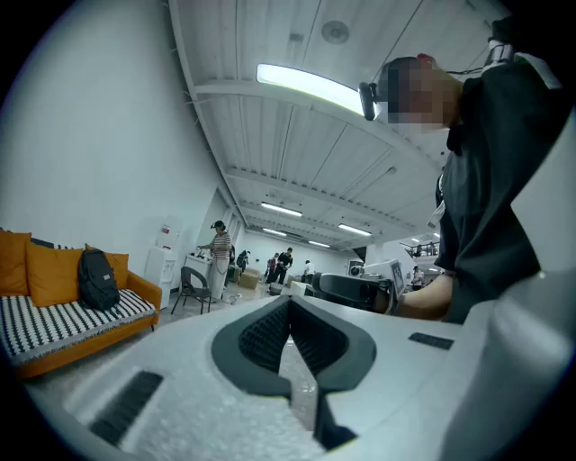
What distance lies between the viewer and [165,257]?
1.340 m

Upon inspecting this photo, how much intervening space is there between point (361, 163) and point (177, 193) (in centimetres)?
291.1

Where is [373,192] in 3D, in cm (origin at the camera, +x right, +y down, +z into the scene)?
(175.0, -79.7, 248.7)

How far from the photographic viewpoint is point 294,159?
2.233m

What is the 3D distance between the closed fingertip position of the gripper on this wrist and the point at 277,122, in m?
2.139

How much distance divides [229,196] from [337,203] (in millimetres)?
3007

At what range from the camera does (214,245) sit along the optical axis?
2474 millimetres

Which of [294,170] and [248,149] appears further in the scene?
[294,170]

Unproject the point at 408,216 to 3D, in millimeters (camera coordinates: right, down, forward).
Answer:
(3133, -373, 2869)

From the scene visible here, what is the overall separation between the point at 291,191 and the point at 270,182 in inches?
19.35

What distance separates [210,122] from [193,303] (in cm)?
295.1

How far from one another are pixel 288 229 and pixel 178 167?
362.6 centimetres

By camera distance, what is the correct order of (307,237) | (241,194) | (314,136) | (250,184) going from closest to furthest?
(314,136), (250,184), (241,194), (307,237)

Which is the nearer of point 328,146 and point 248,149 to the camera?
point 328,146

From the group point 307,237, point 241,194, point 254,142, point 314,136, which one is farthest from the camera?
point 307,237

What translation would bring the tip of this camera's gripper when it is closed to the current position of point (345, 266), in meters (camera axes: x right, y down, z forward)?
(2.076, 1.238, 4.566)

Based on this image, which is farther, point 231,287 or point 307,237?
point 307,237

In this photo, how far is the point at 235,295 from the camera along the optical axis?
10.257 ft

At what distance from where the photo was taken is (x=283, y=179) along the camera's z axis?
2.874m

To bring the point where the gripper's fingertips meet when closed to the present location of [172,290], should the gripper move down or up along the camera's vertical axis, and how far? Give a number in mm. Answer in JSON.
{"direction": "down", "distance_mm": 1039}

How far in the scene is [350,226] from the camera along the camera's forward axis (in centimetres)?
377.0

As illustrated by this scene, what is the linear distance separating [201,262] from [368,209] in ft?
12.916

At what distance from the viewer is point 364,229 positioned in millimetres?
4065

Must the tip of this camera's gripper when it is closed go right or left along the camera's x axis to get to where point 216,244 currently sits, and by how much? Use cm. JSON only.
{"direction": "left", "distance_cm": 141.5}

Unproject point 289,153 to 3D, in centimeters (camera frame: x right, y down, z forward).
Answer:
(2.1, -130.3, 210.9)

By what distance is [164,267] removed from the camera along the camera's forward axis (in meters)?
1.338

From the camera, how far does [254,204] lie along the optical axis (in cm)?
439.1
